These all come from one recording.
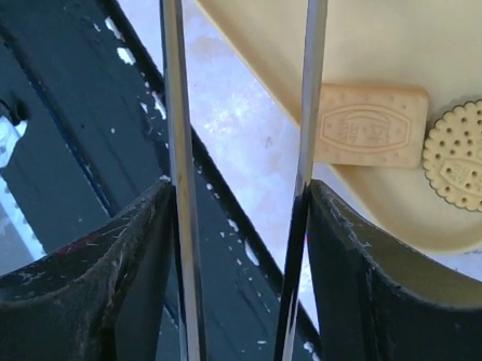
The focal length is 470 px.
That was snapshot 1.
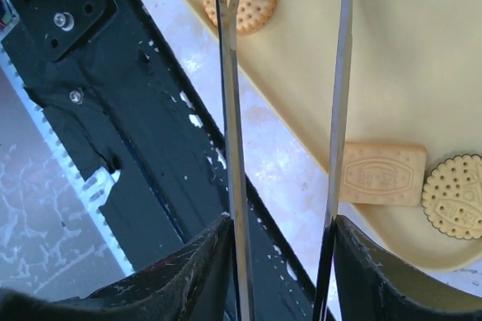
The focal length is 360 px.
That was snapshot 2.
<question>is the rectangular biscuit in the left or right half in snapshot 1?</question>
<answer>Right</answer>
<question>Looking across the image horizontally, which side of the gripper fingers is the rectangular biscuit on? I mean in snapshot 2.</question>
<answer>Right</answer>
